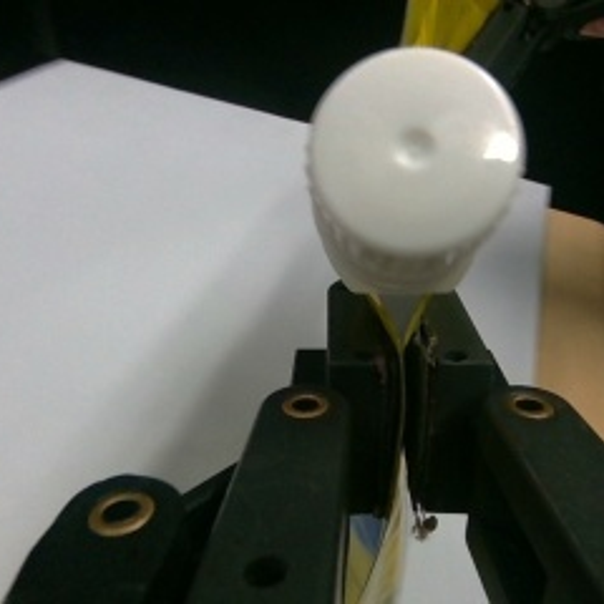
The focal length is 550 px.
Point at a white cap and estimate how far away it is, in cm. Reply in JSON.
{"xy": [416, 164], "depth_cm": 6.3}
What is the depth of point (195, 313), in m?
0.311
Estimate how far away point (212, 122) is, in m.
0.498
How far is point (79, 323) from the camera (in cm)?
29.4
